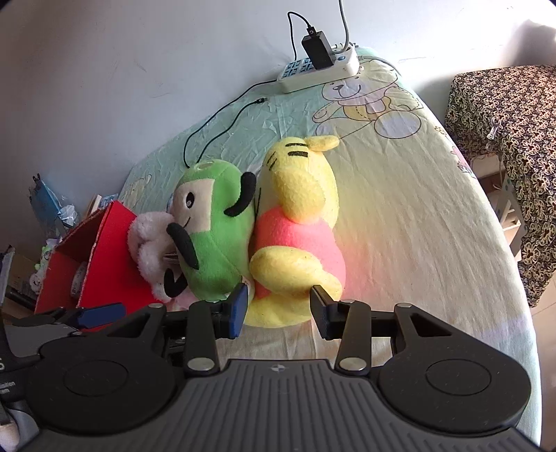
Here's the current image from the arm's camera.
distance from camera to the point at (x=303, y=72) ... 17.0 in
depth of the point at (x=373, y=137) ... 12.1 in
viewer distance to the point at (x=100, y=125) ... 23.6 in
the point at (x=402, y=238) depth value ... 8.8 in
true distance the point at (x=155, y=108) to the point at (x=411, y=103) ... 24.0 in
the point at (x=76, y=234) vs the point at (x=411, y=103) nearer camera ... The point at (x=411, y=103)
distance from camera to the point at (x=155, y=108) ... 23.2 in
